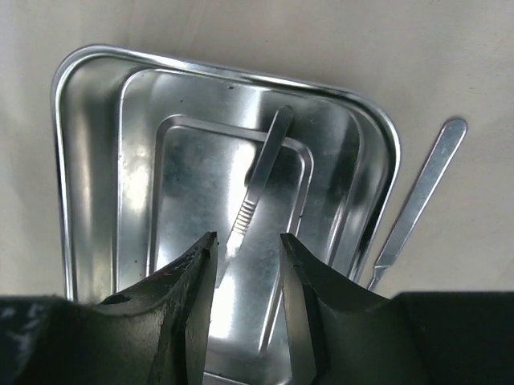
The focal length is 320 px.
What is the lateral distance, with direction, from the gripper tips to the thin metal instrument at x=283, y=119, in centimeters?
For the thin metal instrument at x=283, y=119: 1.8 centimeters right.
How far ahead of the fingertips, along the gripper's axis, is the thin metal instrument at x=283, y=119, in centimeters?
About 6.3 centimeters, forward only.
